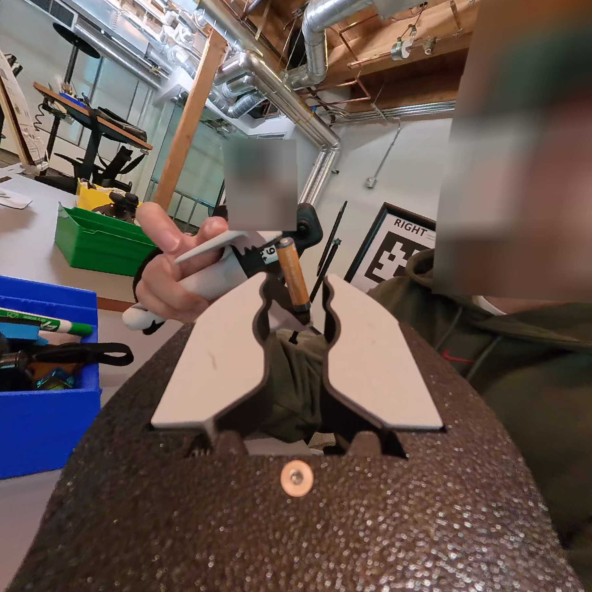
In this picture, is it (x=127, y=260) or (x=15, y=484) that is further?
(x=127, y=260)

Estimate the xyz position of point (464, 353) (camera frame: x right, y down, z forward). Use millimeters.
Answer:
(219, 76, 338)

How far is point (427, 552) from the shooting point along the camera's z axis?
0.040m

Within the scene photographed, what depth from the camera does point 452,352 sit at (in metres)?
0.347

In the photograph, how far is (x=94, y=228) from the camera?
2.541 feet

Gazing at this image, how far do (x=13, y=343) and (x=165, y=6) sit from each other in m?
4.216

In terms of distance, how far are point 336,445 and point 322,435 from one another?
0.048m

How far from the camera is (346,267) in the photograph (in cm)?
342.6

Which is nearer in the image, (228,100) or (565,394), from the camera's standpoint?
(565,394)

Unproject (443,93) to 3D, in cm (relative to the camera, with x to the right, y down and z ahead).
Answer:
(160.9, -219.8, 285.8)

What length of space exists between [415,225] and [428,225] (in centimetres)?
3.2

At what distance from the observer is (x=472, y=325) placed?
34.0cm

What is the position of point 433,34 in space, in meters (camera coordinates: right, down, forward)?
(1.223, -2.326, 2.348)

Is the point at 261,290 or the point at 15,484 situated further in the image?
the point at 15,484

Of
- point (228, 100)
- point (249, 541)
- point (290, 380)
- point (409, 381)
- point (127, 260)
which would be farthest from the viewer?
point (228, 100)

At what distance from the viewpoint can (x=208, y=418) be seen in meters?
0.063

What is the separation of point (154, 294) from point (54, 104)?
3055 mm

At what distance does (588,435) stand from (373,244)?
2.063ft

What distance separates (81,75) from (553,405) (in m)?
7.599

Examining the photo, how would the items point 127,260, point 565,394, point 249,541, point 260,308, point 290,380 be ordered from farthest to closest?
1. point 127,260
2. point 290,380
3. point 565,394
4. point 260,308
5. point 249,541

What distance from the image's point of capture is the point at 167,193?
3538 mm

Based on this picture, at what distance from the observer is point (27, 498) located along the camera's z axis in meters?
0.223

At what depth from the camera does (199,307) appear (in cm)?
20.9
